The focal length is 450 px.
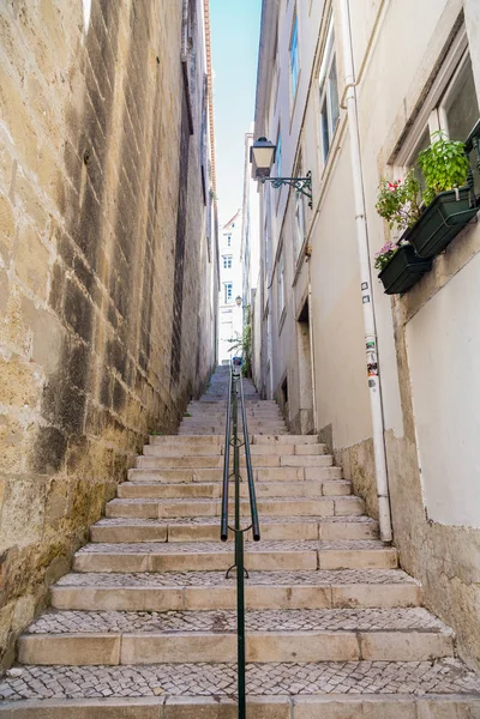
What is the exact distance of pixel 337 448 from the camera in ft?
15.5

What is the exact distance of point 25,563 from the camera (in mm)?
2334

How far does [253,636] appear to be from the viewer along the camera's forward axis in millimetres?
2330

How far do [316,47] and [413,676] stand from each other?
278 inches

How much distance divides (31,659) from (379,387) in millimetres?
2757

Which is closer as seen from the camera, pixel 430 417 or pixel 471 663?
pixel 471 663

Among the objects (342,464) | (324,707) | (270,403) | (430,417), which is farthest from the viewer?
(270,403)

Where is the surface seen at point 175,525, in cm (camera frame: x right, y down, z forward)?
(-48, 125, 340)

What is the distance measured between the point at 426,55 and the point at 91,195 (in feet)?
7.56

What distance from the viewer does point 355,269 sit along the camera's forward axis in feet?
13.7

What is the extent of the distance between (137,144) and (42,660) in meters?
4.52

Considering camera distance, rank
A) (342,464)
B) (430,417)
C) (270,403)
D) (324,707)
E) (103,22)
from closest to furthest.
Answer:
(324,707) → (430,417) → (103,22) → (342,464) → (270,403)

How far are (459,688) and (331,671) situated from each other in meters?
0.56

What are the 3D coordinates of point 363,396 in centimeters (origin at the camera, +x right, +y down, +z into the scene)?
(107, 32, 394)

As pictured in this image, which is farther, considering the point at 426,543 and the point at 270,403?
the point at 270,403

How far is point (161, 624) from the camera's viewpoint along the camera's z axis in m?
2.46

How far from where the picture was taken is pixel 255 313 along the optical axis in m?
17.7

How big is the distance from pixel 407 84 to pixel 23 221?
2525mm

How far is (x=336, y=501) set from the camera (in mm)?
3803

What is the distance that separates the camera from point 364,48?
3.94 m

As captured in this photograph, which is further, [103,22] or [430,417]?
[103,22]

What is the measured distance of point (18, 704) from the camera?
192 cm

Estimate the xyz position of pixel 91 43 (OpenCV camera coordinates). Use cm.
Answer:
(-105, -224, 322)
